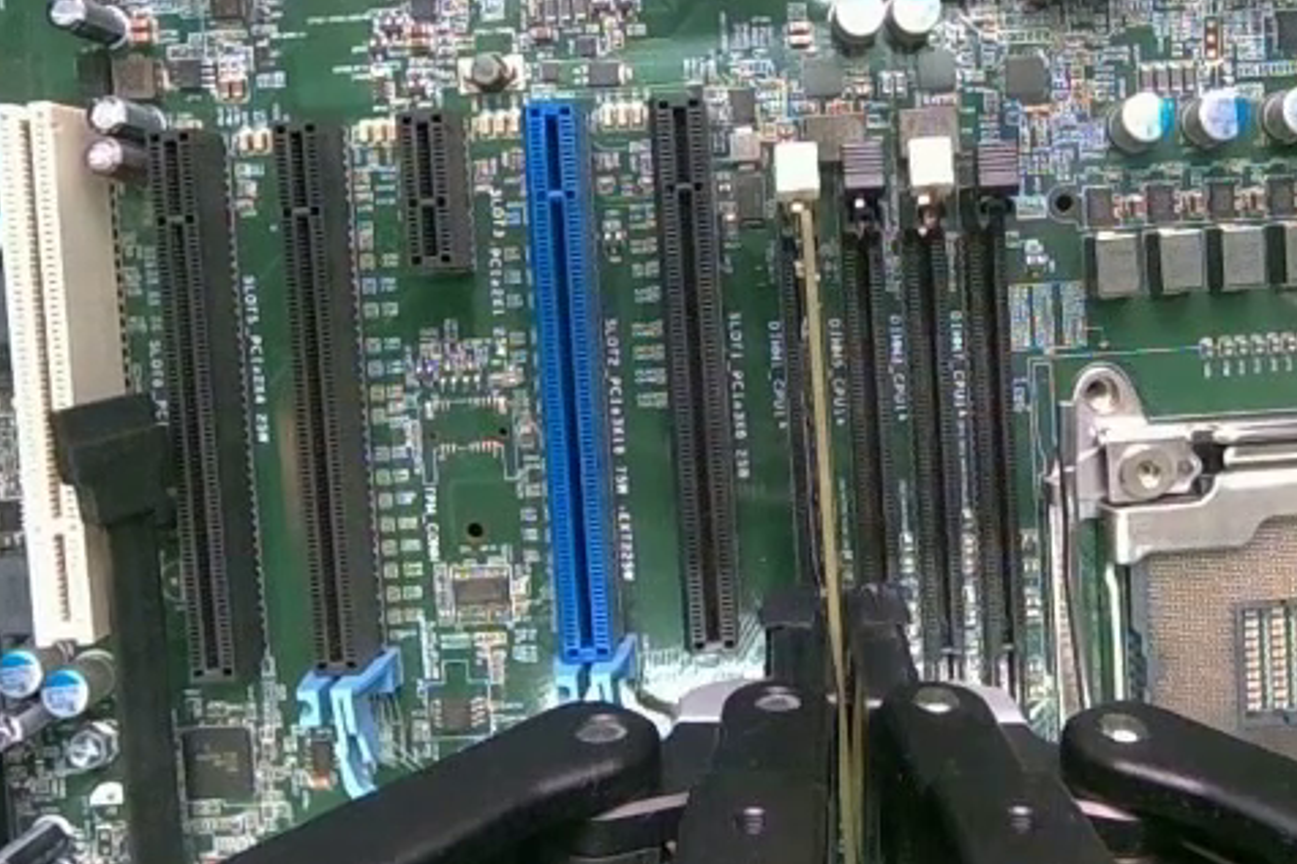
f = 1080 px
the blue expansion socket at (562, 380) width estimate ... 1 cm
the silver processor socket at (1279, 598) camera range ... 18 cm
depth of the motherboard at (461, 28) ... 18 cm
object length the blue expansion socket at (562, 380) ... 9 cm
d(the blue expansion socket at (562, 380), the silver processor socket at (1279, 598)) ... 13 cm
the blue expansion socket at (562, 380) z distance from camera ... 17 cm
